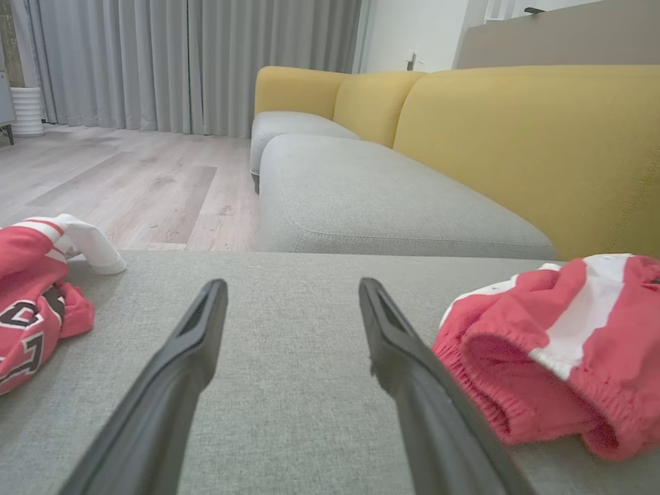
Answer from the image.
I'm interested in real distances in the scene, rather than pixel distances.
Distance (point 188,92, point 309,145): 261 cm
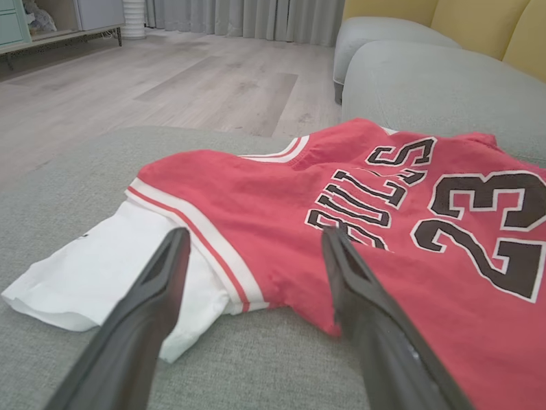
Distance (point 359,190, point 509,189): 10 cm
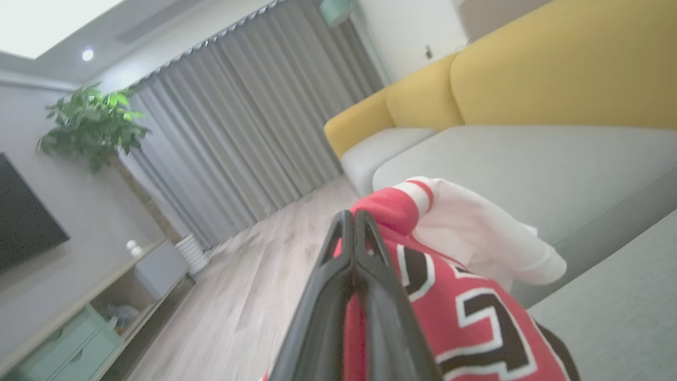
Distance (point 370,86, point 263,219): 207 cm
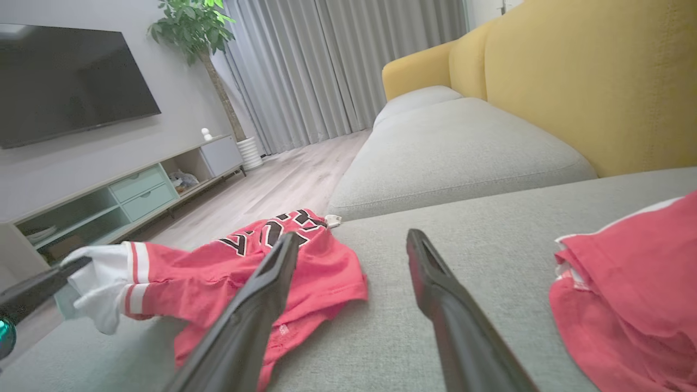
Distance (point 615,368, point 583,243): 9 cm
